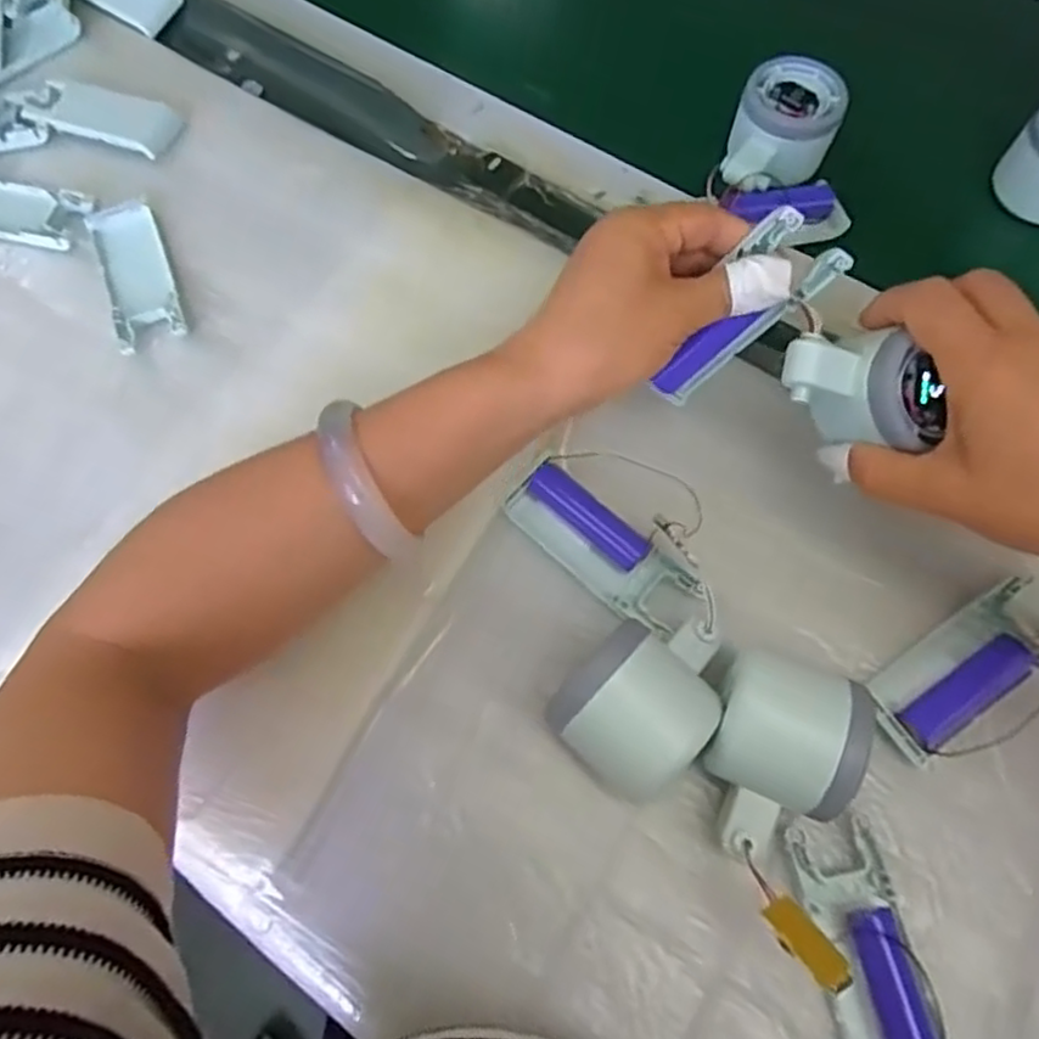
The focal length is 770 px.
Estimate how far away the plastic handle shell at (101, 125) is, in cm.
50.0
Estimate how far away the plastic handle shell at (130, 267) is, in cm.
45.0
